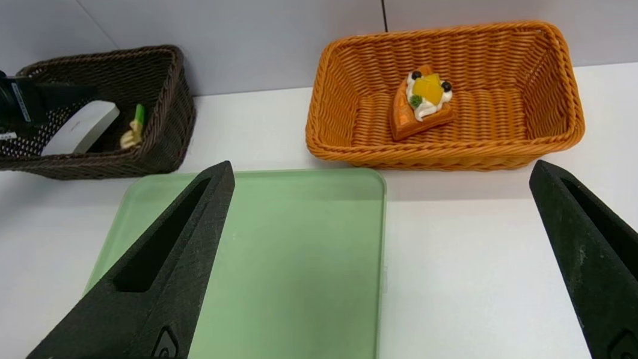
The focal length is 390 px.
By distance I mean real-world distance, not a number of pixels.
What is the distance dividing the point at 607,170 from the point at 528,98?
0.416 feet

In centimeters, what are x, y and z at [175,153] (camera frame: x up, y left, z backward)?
(3.8, 20.5, -57.7)

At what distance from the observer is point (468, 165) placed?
0.459 m

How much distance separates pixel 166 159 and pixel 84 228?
16.5 cm

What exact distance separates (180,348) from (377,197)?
0.414m

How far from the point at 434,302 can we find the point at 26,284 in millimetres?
551

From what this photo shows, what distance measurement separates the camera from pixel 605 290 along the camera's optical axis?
0.248 feet

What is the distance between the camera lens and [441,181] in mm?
475

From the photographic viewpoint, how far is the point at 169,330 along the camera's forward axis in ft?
0.254

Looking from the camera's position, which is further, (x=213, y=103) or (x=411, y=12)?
(x=213, y=103)

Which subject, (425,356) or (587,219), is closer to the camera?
(587,219)

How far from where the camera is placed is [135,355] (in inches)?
2.54

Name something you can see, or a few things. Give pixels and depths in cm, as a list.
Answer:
- orange basket [561, 79]: 41.2 cm
- green tray [289, 271]: 46.3 cm

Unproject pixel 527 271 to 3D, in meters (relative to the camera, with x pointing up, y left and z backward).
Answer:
(-0.097, -0.220, -0.393)

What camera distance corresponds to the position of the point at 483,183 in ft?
1.507

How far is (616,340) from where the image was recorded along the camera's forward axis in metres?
0.072

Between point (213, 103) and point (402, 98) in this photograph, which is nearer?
point (402, 98)

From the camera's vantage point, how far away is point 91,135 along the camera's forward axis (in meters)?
0.633
